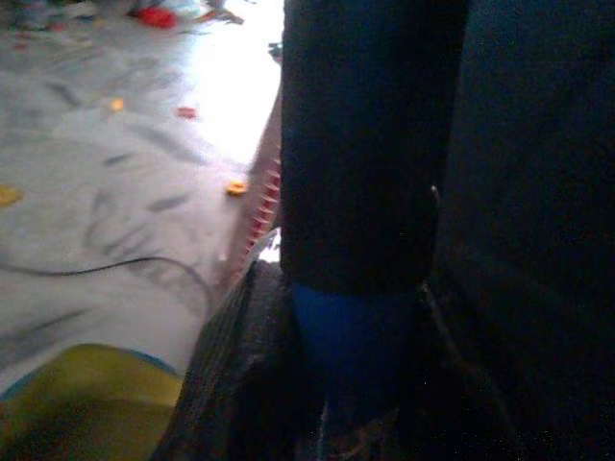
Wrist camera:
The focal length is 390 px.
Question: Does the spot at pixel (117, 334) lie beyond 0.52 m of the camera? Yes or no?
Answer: yes

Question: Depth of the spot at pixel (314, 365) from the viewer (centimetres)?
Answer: 6.4 cm

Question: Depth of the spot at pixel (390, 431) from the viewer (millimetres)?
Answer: 69 mm

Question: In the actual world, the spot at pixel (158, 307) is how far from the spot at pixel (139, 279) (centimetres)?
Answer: 10.2 cm

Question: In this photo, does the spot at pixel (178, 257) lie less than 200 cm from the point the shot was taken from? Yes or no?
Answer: yes

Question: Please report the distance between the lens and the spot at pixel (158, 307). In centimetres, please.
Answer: 98.6 cm

